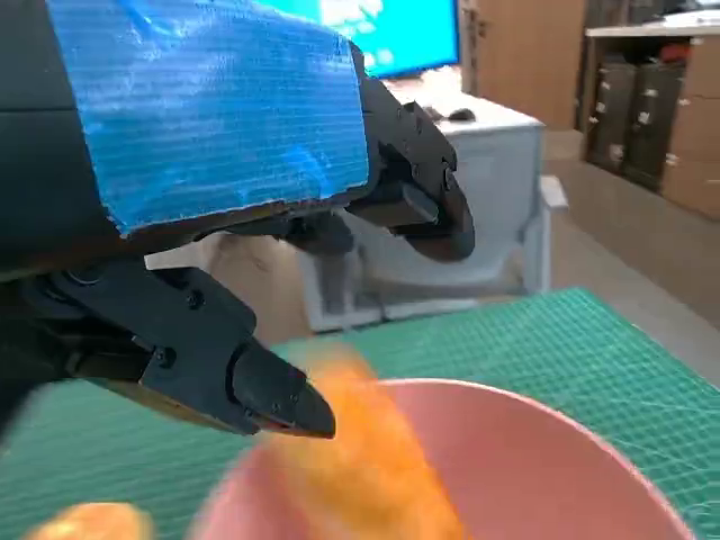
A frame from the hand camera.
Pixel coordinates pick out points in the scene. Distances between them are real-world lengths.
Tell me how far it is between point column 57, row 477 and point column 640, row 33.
3137 millimetres
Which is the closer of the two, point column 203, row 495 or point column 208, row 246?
point column 203, row 495
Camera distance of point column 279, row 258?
2335 millimetres
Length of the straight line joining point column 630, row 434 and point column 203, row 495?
312 millimetres
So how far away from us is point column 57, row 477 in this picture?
342 millimetres
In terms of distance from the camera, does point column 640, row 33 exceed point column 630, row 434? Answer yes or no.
yes
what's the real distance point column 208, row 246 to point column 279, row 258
367 millimetres
